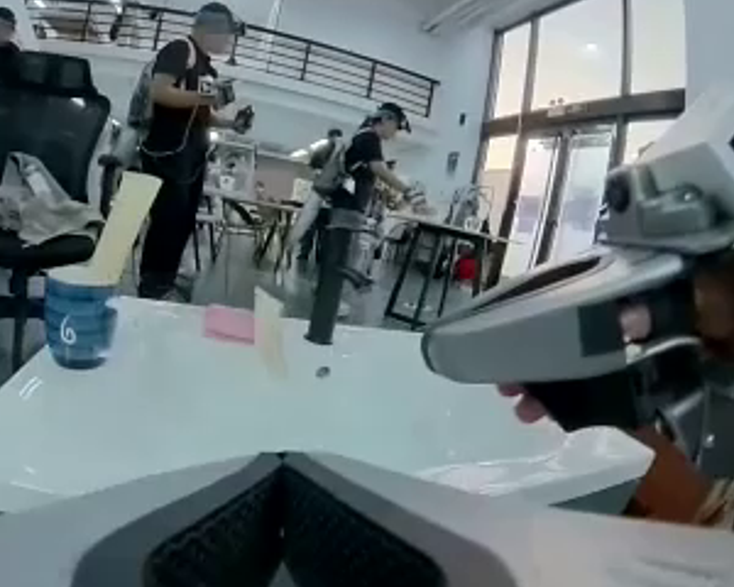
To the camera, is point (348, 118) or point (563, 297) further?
point (348, 118)

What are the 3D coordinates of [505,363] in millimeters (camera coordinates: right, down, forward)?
(54, 27, 145)

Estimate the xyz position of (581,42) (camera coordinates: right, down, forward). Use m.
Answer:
(3.054, -3.307, 4.243)

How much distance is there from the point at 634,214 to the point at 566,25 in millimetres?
6339

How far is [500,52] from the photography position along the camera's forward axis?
5588mm

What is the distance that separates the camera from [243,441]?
298 millimetres

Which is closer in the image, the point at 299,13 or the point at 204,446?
the point at 204,446

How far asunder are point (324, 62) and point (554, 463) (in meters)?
6.660

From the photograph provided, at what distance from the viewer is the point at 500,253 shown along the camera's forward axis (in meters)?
5.323

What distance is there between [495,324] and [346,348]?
1.452 feet

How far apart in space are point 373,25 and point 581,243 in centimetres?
480.3

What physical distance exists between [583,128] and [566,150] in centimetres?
35.4

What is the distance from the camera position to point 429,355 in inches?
6.32

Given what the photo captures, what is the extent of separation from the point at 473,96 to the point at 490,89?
310 mm

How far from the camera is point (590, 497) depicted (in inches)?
15.24

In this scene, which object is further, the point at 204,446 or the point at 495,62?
the point at 495,62

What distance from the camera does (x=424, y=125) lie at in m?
6.175

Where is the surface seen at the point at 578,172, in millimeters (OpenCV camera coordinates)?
(2725, -1484, 4407)

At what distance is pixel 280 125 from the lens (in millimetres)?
5661

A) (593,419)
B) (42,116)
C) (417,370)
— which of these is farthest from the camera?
(42,116)

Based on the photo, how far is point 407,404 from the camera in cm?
45.4

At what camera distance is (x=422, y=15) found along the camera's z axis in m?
5.660

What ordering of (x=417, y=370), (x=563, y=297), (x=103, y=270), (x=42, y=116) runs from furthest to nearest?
1. (x=42, y=116)
2. (x=417, y=370)
3. (x=103, y=270)
4. (x=563, y=297)
